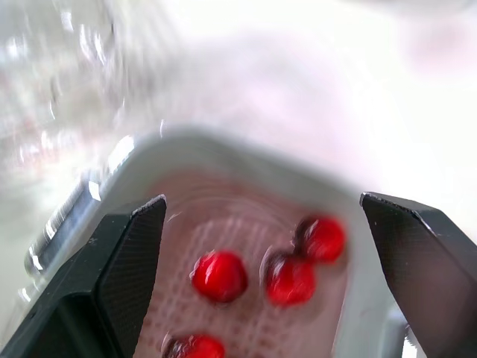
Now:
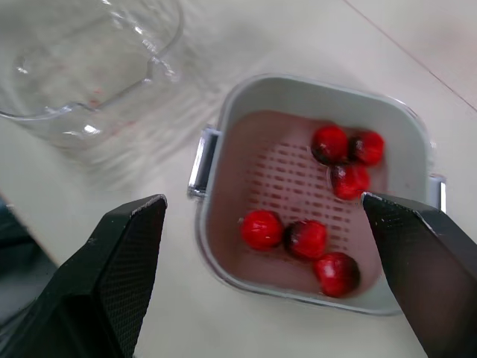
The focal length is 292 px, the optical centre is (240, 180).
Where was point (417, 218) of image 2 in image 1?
on the gripper
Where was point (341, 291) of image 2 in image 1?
out of view
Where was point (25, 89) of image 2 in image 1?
out of view
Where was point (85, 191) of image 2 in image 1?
out of view
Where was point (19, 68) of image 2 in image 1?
out of view
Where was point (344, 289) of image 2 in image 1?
out of view
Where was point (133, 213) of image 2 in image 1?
on the gripper
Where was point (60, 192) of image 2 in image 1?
out of view
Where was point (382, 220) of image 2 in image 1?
on the gripper
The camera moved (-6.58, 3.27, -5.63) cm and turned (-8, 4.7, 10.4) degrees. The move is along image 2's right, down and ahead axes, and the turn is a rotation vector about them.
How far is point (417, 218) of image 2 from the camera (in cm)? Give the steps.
In image 1: it moves with the camera, so can't triangulate
Depth ≈ 7.1 cm
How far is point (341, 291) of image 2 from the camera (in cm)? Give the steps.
In image 1: out of view, so can't triangulate
Depth ≈ 21.2 cm
